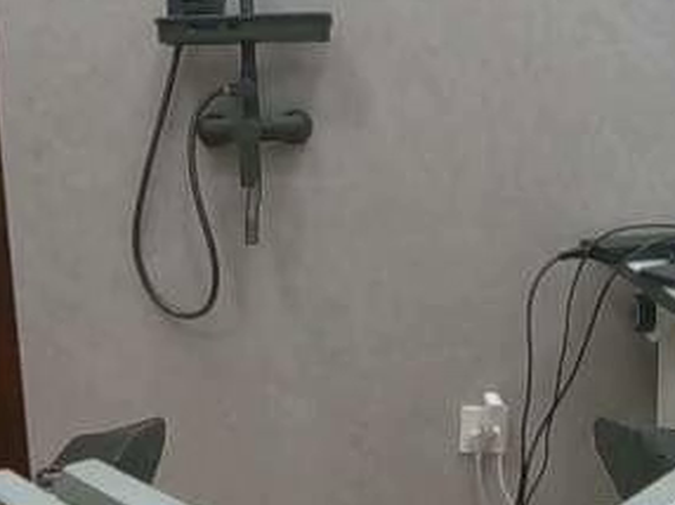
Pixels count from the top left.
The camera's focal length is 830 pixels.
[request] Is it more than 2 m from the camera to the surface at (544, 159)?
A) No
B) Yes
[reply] A)
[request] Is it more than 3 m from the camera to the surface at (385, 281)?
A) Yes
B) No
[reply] B)
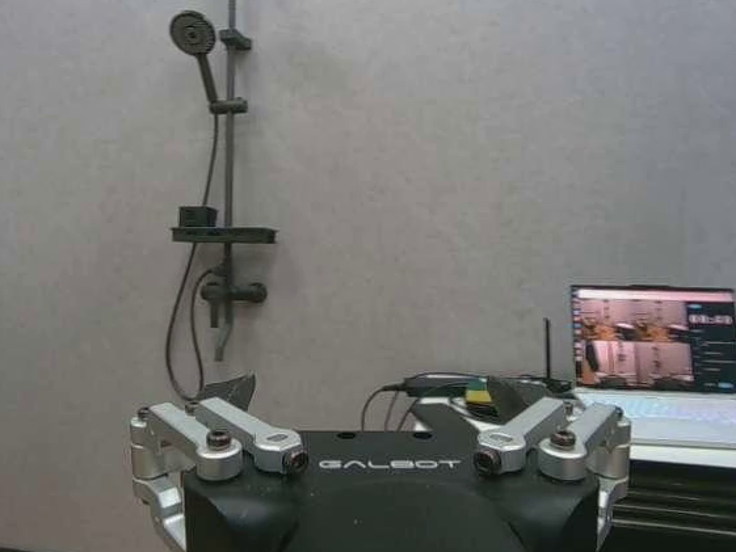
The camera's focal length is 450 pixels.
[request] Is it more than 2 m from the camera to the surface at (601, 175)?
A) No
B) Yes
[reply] A)
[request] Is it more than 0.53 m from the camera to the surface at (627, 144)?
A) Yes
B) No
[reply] A)
